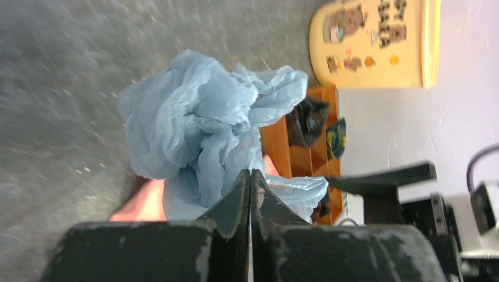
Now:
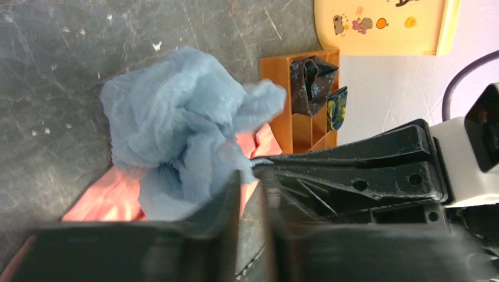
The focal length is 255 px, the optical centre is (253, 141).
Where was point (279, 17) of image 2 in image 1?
[276, 63]
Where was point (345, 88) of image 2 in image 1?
[343, 119]
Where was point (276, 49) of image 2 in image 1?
hidden
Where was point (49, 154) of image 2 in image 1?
[88, 187]
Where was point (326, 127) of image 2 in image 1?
[326, 156]
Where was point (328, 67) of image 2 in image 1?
[320, 104]
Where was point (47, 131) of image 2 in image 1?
[88, 170]
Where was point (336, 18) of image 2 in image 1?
[329, 58]
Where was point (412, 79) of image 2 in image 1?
[410, 107]
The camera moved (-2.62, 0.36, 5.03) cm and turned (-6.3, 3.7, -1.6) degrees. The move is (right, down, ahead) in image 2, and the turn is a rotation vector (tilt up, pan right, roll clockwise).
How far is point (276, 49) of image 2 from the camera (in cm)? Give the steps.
Match in image 1: hidden, so can't triangulate
Depth ≈ 42.5 cm
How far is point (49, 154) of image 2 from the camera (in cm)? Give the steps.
Match in image 1: (88, 187)
Lens distortion: small
Without the rotation = (88, 187) rotated by (6.3, -3.7, 1.6) degrees = (65, 155)
Disparity in x = 65 - 49 = 16 px
Pixels from centre = 65 - 253 = -188 px
Depth = (focal length × move right - pixels from centre × move ahead) / disparity = (255 × (-2.62) - (-188) × 5.03) / 16 = (-668.1 - (-945.64)) / 16 = 277.54 / 16 = 17.3 cm
